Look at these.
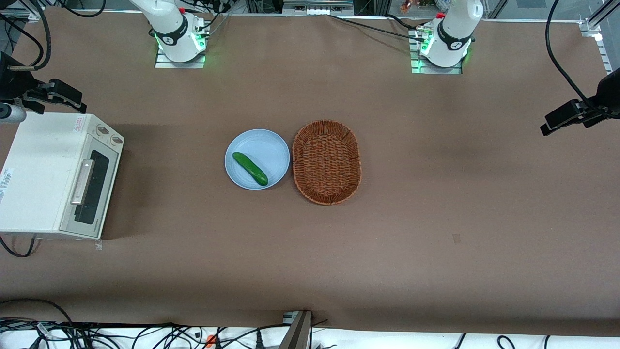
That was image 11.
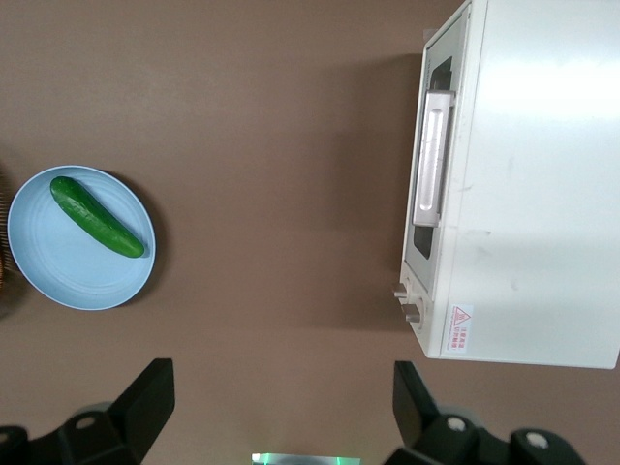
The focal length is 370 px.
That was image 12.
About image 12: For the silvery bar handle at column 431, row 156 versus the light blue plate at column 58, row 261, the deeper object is the light blue plate.
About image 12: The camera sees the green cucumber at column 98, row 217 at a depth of 54.3 cm.
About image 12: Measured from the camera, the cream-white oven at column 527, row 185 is 35.5 cm away.
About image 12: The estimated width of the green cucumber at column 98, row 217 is 4.4 cm.
